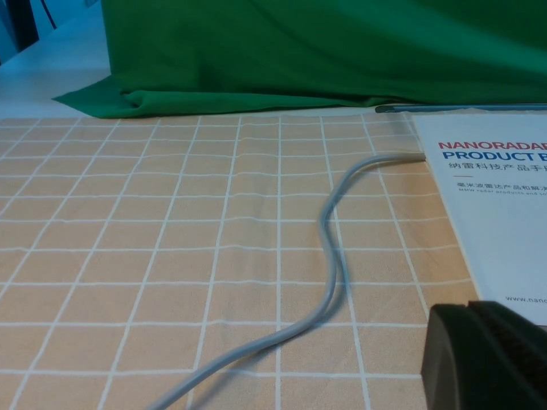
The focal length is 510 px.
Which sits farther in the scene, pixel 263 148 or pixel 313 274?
pixel 263 148

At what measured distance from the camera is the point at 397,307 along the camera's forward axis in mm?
320

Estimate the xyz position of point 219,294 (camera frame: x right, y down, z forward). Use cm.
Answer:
(-3.5, 5.8, 33.2)

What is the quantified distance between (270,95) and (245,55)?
0.05 m

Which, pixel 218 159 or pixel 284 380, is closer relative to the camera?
pixel 284 380

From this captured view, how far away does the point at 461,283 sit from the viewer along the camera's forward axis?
1.107 feet

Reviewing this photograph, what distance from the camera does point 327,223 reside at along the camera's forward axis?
0.40 metres

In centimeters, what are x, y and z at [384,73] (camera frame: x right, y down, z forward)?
(12.5, -14.9, 58.6)

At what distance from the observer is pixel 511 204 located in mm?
344

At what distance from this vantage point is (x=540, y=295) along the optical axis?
0.880ft

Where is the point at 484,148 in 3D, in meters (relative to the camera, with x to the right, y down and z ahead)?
(0.167, -0.045, 0.411)

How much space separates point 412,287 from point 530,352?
0.25 m

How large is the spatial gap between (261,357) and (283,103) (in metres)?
0.36

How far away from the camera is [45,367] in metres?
0.28

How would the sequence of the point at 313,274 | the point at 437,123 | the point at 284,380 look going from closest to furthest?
the point at 284,380
the point at 313,274
the point at 437,123

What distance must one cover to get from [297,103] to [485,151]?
24.0cm

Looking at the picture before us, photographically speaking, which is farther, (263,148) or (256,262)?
(263,148)

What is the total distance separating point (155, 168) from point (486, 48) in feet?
1.27

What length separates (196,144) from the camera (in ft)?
1.69

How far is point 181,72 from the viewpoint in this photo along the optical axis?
0.56 meters

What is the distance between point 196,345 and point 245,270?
0.232ft

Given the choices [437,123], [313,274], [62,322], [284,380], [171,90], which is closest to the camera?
[284,380]

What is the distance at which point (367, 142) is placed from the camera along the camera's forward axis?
0.52m
